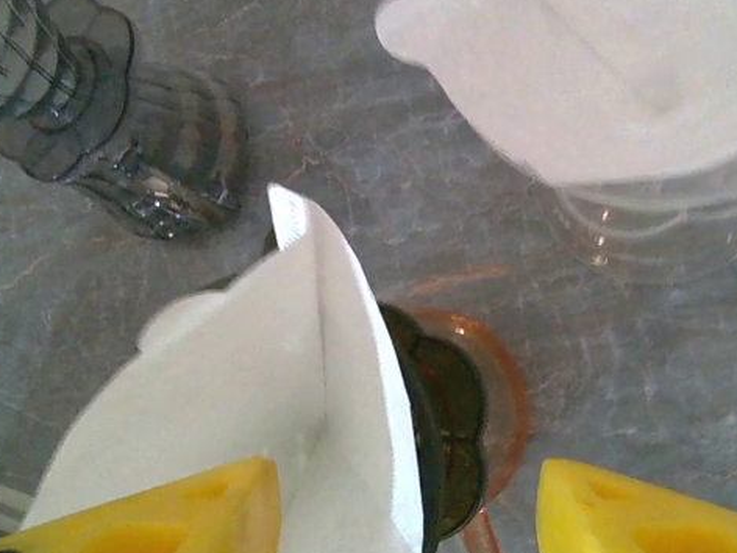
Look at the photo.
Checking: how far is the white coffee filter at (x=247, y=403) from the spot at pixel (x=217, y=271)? Roughly 0.241 metres.
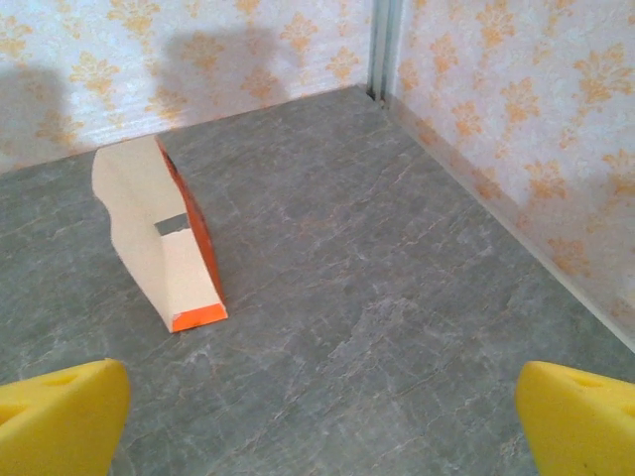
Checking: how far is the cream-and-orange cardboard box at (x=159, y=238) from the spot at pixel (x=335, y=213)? Roughly 0.200 metres.
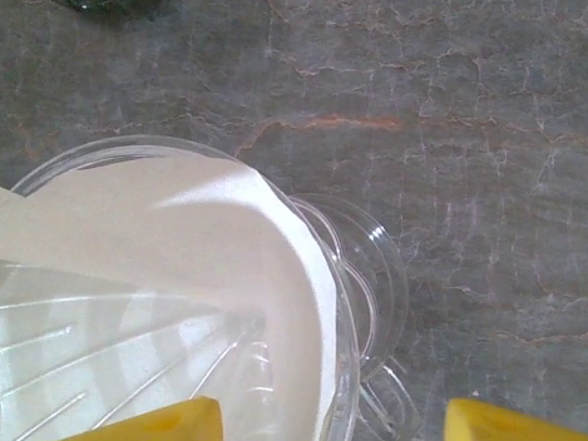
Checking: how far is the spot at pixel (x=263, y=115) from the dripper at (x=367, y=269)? Roughly 0.109 metres.
